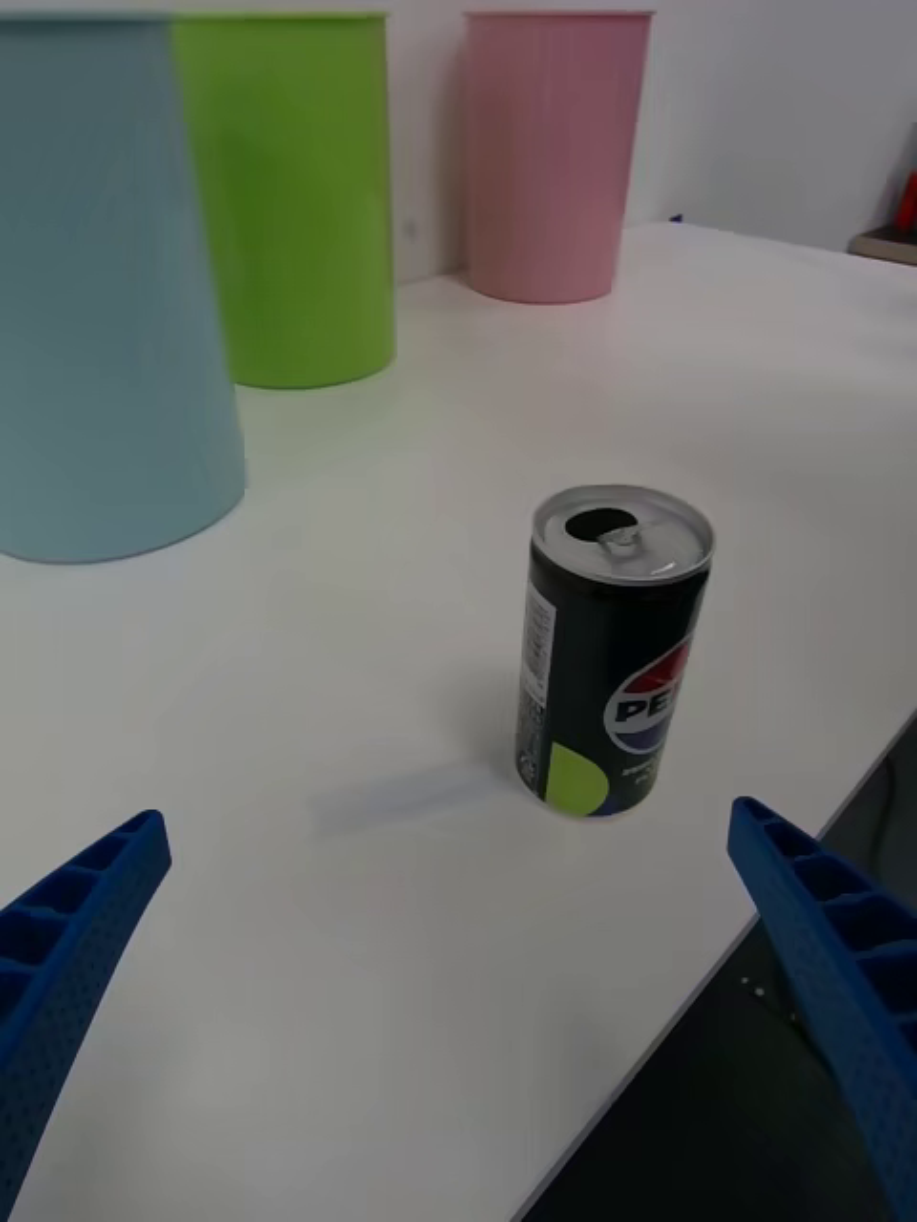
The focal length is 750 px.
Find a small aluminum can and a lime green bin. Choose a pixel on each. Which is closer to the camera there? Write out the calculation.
Small aluminum can: at (612, 653), depth ≈ 21.4 cm
Lime green bin: at (291, 193), depth ≈ 47.7 cm
Comparison: 21.4 < 47.7
Closer to the camera: small aluminum can
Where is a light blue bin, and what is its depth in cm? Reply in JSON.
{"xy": [98, 289], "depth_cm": 31.3}
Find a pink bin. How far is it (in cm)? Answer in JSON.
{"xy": [554, 151], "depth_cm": 63.9}
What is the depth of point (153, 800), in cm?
26.8
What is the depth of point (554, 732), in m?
0.242
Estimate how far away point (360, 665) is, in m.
0.324
